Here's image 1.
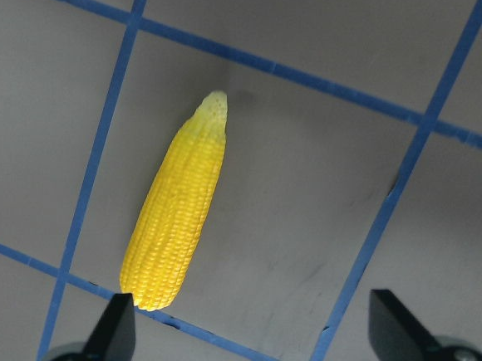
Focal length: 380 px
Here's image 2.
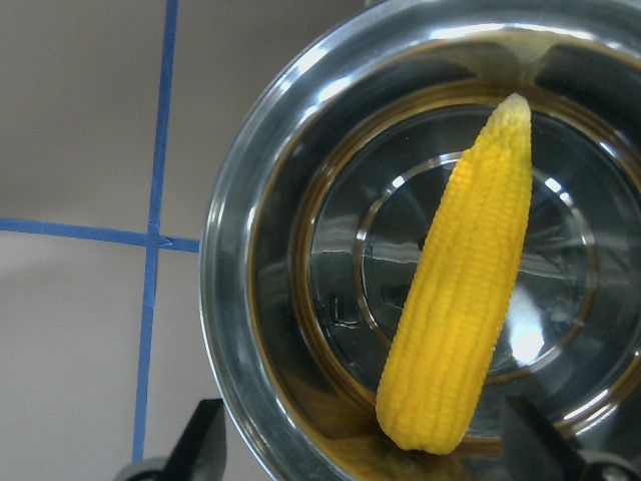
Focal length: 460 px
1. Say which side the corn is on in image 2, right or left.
Right
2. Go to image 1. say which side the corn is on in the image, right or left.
Left
